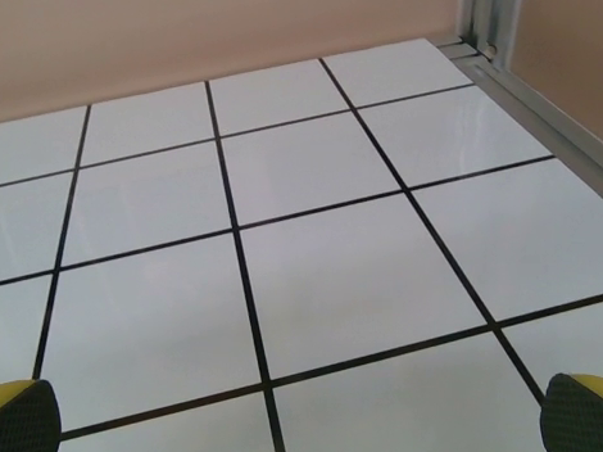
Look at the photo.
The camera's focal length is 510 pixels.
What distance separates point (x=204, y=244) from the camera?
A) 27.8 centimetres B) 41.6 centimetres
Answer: A
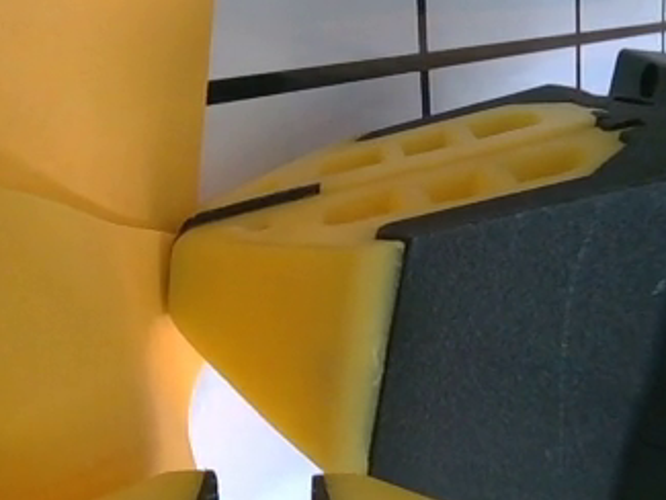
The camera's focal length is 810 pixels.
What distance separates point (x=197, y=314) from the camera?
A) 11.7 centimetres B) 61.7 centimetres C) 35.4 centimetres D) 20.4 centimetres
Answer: A
